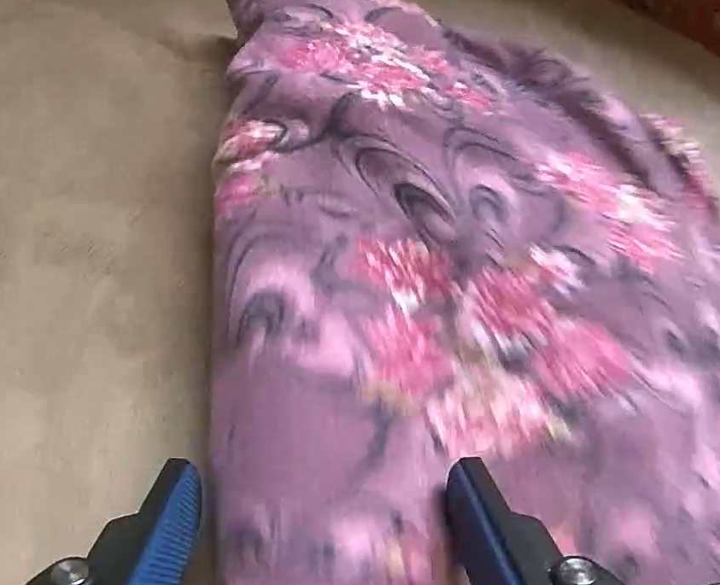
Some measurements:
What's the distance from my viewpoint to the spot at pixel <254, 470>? 11.7cm
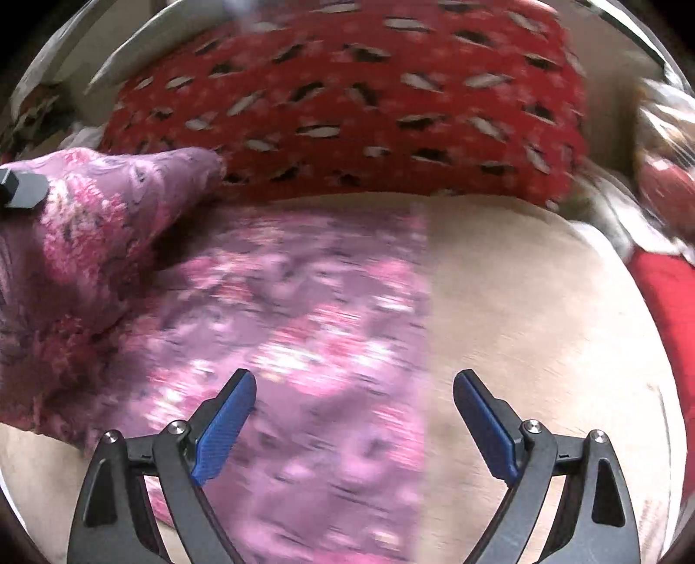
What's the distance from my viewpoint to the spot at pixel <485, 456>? 7.2cm
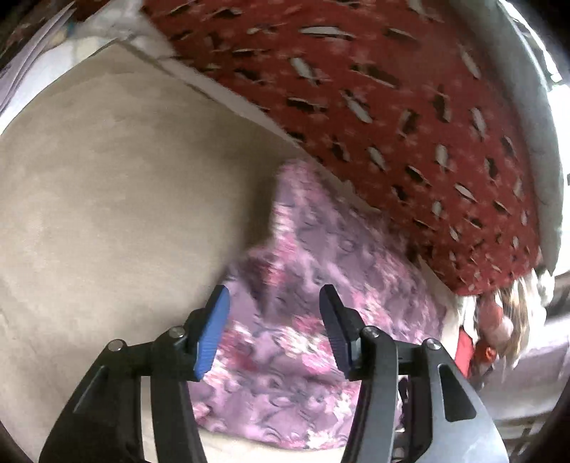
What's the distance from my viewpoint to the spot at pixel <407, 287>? 24.8cm
